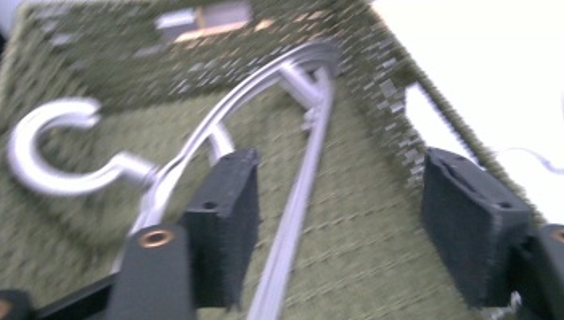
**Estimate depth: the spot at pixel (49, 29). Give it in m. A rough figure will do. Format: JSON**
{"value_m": 0.29}

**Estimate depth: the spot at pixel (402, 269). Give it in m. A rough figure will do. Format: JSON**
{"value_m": 0.25}

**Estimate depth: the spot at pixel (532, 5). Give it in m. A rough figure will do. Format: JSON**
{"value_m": 0.46}

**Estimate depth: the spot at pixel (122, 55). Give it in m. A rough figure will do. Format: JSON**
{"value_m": 0.32}

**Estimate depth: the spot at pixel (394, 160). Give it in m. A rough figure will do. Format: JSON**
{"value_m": 0.29}

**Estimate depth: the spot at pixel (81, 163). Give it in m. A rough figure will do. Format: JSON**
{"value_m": 0.30}

